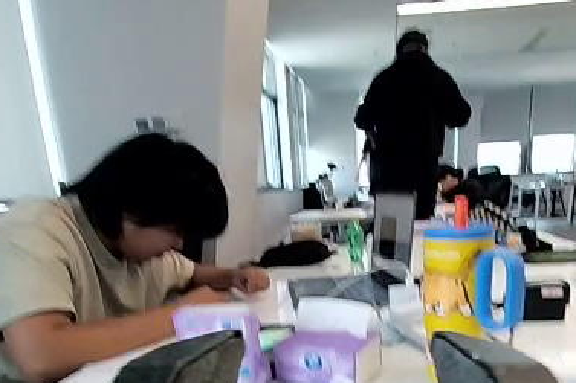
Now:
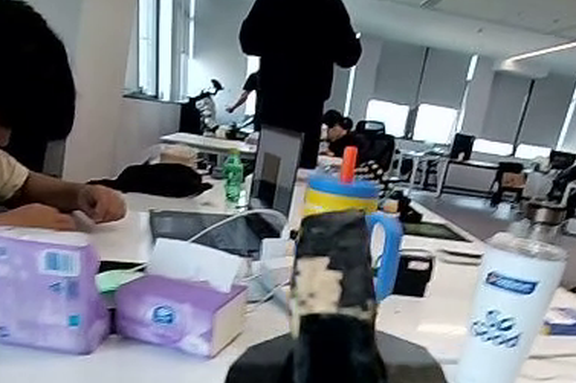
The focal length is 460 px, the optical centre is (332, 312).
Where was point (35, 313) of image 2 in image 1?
hidden
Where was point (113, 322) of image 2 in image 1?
[274, 371]
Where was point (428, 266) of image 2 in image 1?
[564, 290]
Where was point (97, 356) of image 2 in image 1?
out of view
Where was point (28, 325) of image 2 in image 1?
hidden
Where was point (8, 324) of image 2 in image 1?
hidden
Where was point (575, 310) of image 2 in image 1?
out of view
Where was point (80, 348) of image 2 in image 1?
out of view
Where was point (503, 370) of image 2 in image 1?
out of view
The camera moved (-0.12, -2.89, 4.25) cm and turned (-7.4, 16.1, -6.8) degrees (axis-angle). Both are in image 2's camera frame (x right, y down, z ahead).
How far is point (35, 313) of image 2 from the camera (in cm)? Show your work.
In image 1: hidden, so can't triangulate
Estimated depth ≈ 46.7 cm
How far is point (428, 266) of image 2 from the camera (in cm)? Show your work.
In image 1: (564, 290)
Lens distortion: small
With the camera's turn undone = (564, 290) rotated by (7.4, -16.1, 6.8) degrees = (424, 253)
Shift in y = 253 − 266 = -13 px
Pixels from centre = 253 − 312 = -59 px
Depth = (focal length × move down − pixels from centre × move ahead) / shift = (460 × (-2.89) − (-59) × 4.25) / (-13) = (-1329.4 − (-250.75)) / (-13) = -1078.65 / (-13) = 83.0 cm
